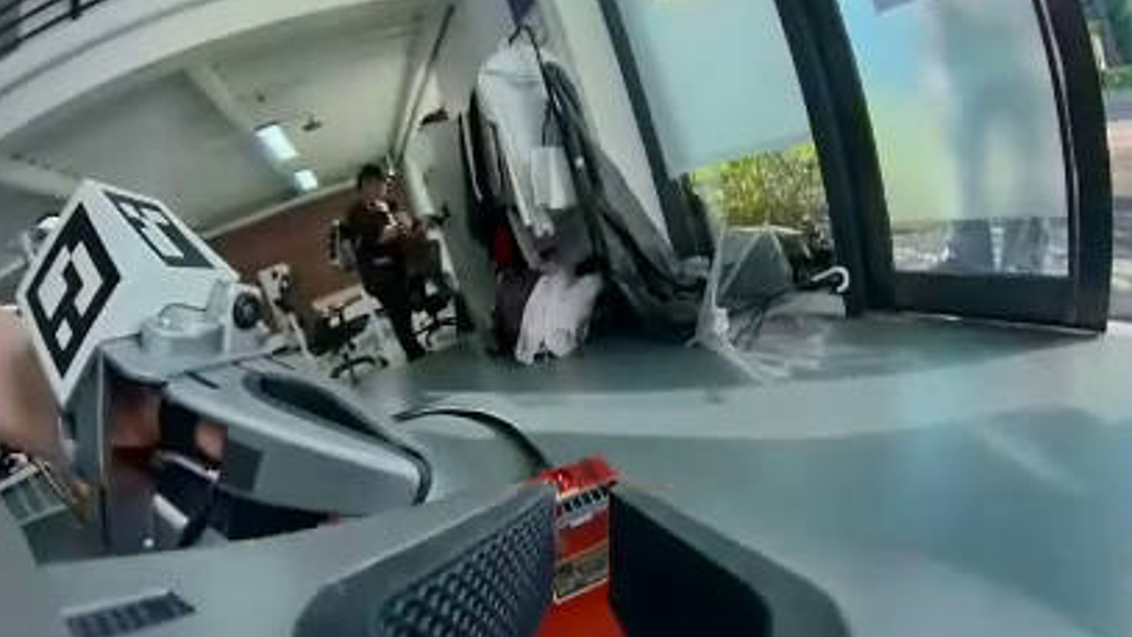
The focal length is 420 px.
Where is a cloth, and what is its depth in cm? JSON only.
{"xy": [557, 318], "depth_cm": 187.3}
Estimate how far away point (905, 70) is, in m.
0.95
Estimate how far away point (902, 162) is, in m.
1.07
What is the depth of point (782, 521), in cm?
68.7
